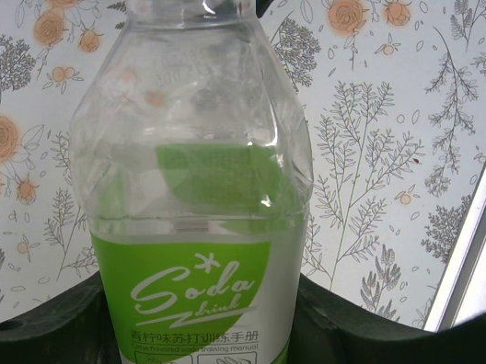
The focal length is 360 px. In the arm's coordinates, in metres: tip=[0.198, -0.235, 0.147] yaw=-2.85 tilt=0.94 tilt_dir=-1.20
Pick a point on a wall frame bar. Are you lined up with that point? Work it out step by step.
Wall frame bar: at (466, 259)
Where the gripper would land if it went straight down: (202, 259)
Gap right in the image ≈ 0.181 m
Gap up in the image ≈ -0.008 m
Image right, in the arm's axes = (cos(yaw), sin(yaw)) = (cos(-2.85), sin(-2.85)) = (-0.958, -0.287)
Image up, in the arm's axes = (-sin(yaw), cos(yaw)) = (0.287, -0.958)
Move = gap right × image right + gap up × image up = 0.181 × (-0.958, -0.287) + (-0.008) × (0.287, -0.958) = (-0.176, -0.044) m
Goal = tip + move = (0.198, -0.235) + (-0.176, -0.044) = (0.022, -0.279) m
Length of the move = √((-0.176)² + (-0.044)²) = 0.181 m
Lined up (within 0.02 m)? 0.181 ≥ 0.02, so no
